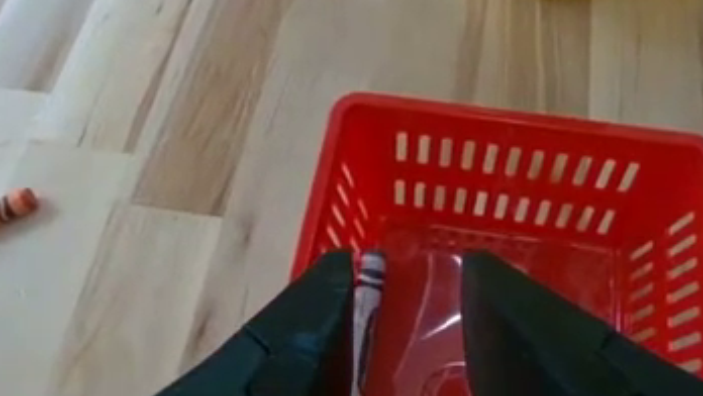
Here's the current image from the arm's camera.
Q: Which way should I slide the crop box to centre the red basket at column 588, row 201, right or left?
A: right
Q: If the red basket at column 588, row 201 were pushed directly away from the centre of the photo, which way would it move in the image, right or left?
A: right
